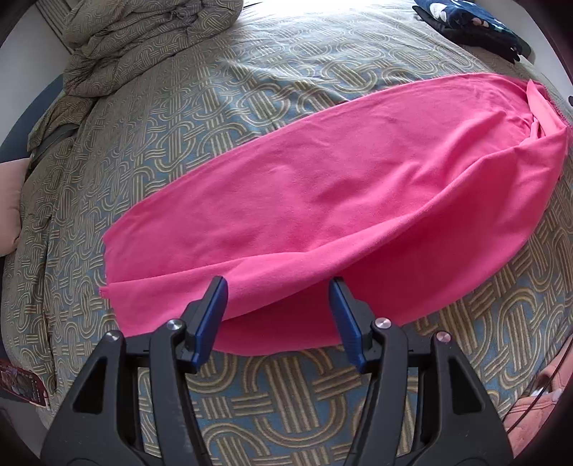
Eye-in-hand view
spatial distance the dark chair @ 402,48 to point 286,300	dark chair not found
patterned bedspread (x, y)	222,108
